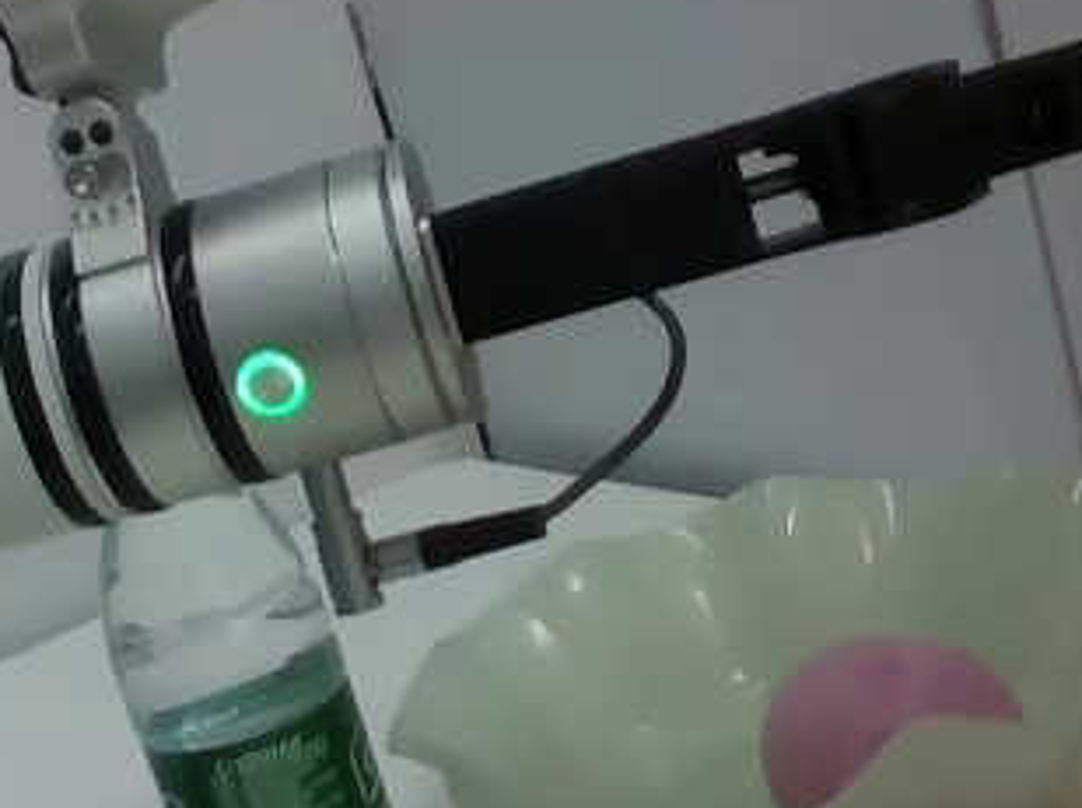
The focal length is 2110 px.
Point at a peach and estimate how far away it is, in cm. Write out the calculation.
Position in the image: (887, 725)
Endpoints: (762, 755), (983, 657)
Size in the image = √((983 − 762)² + (755 − 657)²) = 242 px
Actual size ≈ 6.0 cm
Depth = focal length × actual size / size in the image = 2110 × 6.0 / 242 = 52.3 cm
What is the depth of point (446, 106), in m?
0.96
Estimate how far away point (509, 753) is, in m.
0.61
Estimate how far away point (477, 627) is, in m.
0.65
